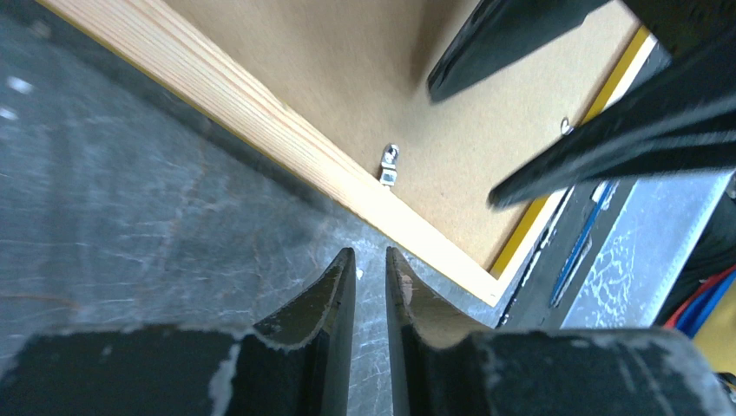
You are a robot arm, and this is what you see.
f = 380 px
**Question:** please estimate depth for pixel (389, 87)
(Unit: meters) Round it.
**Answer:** about 0.14 m

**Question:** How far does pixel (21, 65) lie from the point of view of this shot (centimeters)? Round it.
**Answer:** about 9 cm

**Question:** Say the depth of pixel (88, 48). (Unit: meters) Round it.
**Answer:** about 0.09 m

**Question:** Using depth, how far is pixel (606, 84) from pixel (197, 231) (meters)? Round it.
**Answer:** about 0.25 m

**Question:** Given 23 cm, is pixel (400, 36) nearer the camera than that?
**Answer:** yes

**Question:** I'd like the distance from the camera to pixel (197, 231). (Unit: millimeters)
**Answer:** about 124 mm

